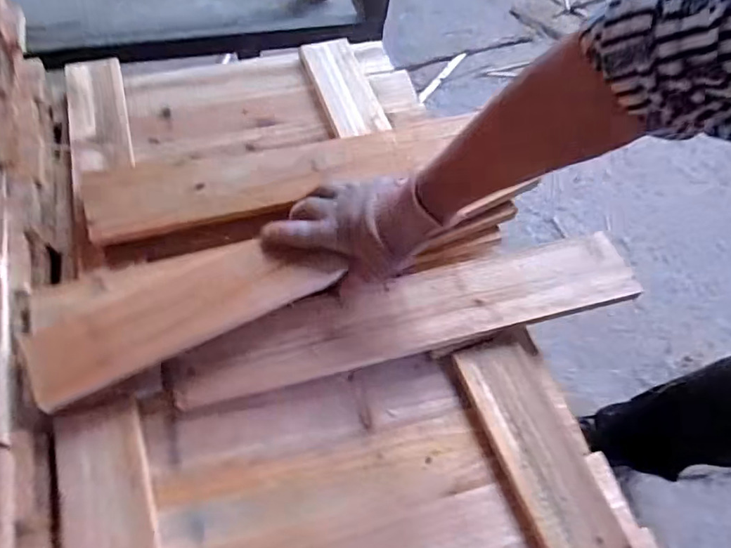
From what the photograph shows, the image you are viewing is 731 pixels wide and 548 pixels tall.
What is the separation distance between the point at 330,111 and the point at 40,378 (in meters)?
0.50

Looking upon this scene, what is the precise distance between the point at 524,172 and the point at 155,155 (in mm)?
490

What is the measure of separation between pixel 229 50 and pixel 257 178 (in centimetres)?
75.7

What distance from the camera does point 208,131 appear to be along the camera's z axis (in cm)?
72.3

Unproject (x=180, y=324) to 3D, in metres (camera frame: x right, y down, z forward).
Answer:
(-0.173, 0.047, 0.482)

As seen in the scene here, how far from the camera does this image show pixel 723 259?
120.3 cm

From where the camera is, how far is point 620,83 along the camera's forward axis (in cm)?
31.2

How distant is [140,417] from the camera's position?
497mm

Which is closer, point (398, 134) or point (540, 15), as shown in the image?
point (398, 134)

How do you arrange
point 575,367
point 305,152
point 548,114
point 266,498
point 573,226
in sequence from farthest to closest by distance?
point 573,226
point 575,367
point 305,152
point 266,498
point 548,114

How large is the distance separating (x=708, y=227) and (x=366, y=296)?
1025 mm

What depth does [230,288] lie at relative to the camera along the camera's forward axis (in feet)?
1.66

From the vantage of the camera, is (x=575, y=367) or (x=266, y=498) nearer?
(x=266, y=498)

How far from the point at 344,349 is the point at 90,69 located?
1.758ft

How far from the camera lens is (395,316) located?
1.832ft

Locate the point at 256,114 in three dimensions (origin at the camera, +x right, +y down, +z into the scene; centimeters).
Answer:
(-15.6, -22.9, 74.4)

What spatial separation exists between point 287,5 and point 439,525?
161.5 centimetres

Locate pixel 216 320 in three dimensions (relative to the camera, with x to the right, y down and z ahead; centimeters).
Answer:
(-14.3, 4.4, 49.5)

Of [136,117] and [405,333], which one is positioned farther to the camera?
[136,117]

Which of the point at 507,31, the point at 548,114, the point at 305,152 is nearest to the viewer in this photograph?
the point at 548,114

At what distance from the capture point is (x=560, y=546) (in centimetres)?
47.2

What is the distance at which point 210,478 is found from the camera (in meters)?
0.48

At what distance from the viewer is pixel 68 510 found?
1.465 ft
